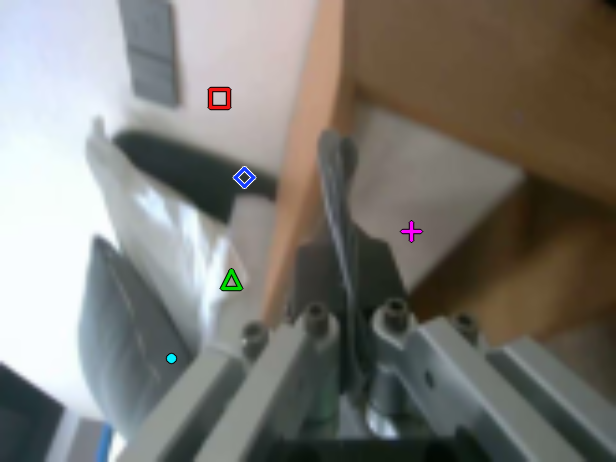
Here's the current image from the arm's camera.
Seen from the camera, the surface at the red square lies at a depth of 63cm.
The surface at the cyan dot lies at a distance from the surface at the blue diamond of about 34cm.
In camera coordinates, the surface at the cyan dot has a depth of 65cm.
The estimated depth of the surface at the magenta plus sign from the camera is 32cm.
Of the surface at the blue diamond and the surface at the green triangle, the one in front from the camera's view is the surface at the green triangle.
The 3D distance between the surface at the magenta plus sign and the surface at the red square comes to 47cm.
